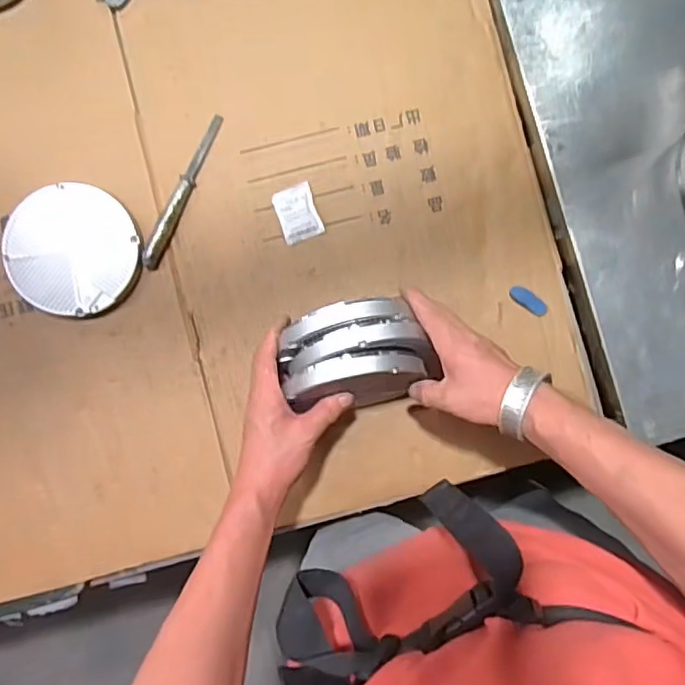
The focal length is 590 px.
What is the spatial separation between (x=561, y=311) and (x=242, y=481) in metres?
0.38

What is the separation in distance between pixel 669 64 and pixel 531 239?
0.22m

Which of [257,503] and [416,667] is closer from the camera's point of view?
[416,667]

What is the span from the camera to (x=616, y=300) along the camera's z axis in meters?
0.60

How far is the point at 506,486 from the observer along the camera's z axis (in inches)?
33.39

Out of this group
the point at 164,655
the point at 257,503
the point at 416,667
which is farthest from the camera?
the point at 257,503

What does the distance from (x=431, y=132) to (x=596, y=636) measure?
0.49 meters

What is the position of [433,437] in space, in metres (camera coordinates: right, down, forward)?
(0.098, 0.101, 0.628)

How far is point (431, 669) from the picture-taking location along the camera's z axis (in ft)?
1.06

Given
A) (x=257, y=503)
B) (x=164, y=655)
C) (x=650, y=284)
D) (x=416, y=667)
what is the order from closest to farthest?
(x=416, y=667) < (x=164, y=655) < (x=257, y=503) < (x=650, y=284)

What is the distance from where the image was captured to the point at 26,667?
1308 mm

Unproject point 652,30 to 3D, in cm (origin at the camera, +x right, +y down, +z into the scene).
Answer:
(31.8, -32.0, 58.6)

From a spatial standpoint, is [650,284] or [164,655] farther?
[650,284]

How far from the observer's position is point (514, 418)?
1.551 feet

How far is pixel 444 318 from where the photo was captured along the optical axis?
51.4 cm

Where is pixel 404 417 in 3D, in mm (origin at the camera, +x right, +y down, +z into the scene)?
(67, 79, 625)

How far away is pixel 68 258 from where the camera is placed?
60.8 centimetres

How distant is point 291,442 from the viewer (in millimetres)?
513

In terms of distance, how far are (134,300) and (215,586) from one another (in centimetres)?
31.9

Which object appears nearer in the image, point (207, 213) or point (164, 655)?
point (164, 655)

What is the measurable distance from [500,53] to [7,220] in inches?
21.60

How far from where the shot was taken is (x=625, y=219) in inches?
23.73

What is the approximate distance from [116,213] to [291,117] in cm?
21.0
